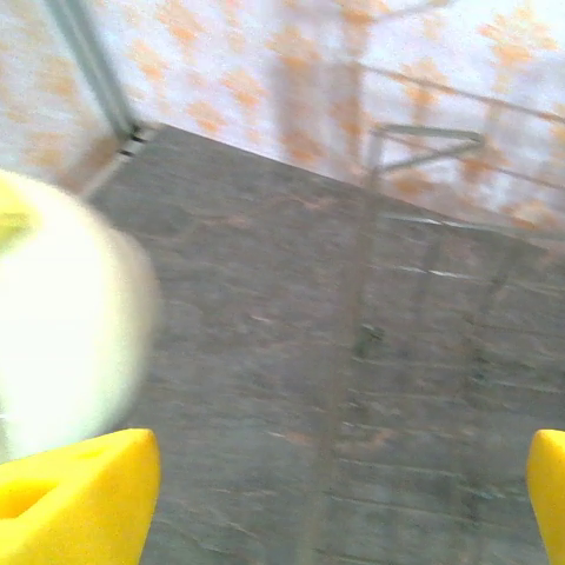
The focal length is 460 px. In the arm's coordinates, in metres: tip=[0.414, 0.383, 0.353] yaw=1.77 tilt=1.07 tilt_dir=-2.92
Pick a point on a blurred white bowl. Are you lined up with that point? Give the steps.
Blurred white bowl: pixel (51, 319)
Where the gripper would land, going straight down: (356, 561)
Offset right in the picture: about -0.083 m
Offset up in the picture: about 0.039 m
Picture right, in the arm's axes = (cos(yaw), sin(yaw)) = (cos(1.77), sin(1.77)) = (-0.198, 0.980)
Picture up, in the arm's axes = (-sin(yaw), cos(yaw)) = (-0.980, -0.198)
Move = offset right * picture right + offset up * picture up = -0.083 * (-0.198, 0.980) + 0.039 * (-0.980, -0.198) = (-0.022, -0.089) m
Goal = tip + move = (0.414, 0.383) + (-0.022, -0.089) = (0.392, 0.294) m
Length of the move = sqrt((-0.022)^2 + (-0.089)^2) = 0.092 m
Lined up (within 0.02 m)? 0.092 >= 0.02, so no
